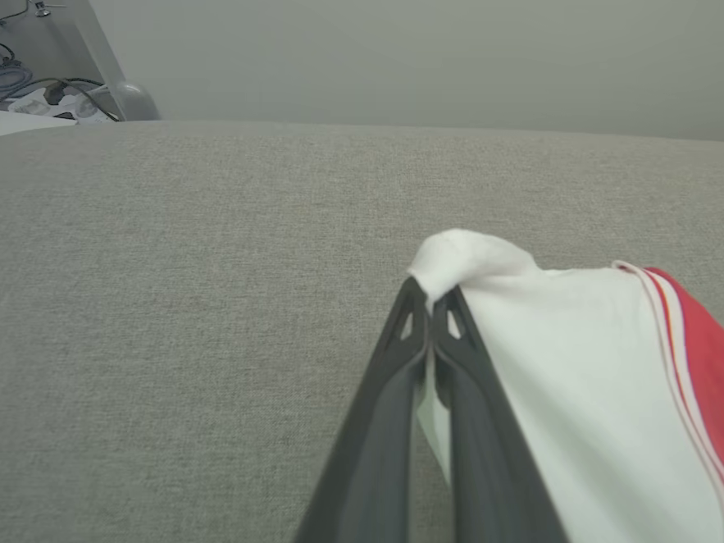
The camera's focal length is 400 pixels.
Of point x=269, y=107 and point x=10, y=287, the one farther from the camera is point x=269, y=107.
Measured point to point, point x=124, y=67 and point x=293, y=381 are 51.6 centimeters apart.
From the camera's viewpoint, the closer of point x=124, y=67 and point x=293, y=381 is point x=293, y=381.
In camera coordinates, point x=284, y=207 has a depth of 24.4 centimeters.
